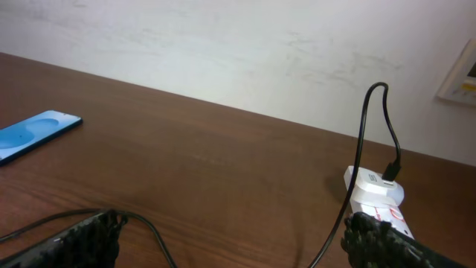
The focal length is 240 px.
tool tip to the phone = 44.5 cm
